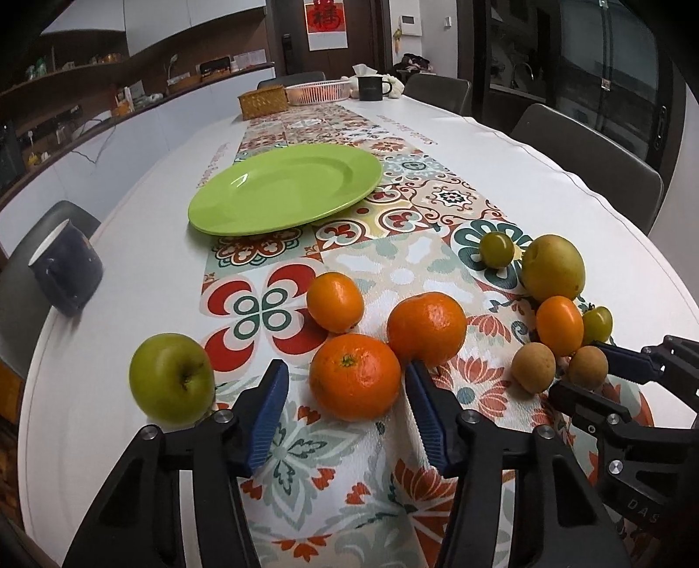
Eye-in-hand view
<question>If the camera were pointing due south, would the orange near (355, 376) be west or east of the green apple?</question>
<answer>west</answer>
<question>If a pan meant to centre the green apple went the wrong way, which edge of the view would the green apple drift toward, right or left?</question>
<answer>left</answer>
